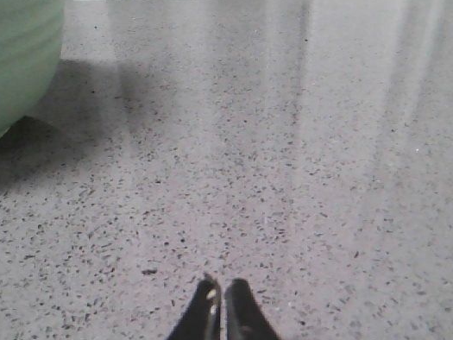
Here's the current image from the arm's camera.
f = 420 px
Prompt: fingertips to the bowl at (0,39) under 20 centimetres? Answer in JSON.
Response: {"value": true}

